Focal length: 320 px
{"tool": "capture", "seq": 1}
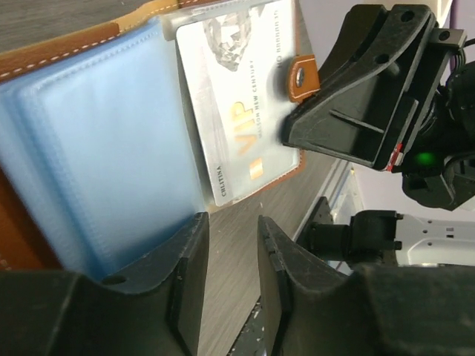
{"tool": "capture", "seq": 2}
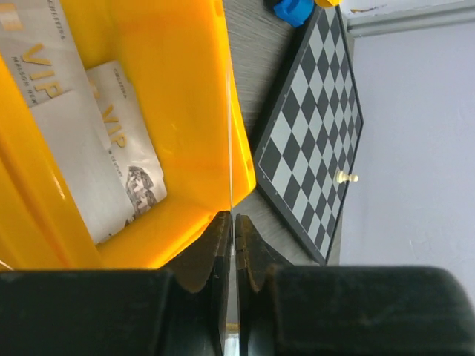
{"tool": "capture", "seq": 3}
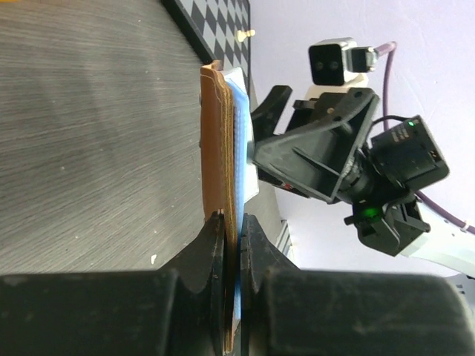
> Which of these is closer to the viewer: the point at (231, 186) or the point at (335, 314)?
point at (335, 314)
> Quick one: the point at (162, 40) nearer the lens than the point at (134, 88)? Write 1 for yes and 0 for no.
0
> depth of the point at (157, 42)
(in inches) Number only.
15.1
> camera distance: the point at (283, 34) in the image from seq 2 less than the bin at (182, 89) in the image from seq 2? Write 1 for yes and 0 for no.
0
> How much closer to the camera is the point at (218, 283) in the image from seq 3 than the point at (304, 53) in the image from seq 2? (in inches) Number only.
11.3
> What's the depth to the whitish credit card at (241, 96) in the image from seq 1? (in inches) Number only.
5.6
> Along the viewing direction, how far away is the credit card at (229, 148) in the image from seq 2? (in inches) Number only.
7.4
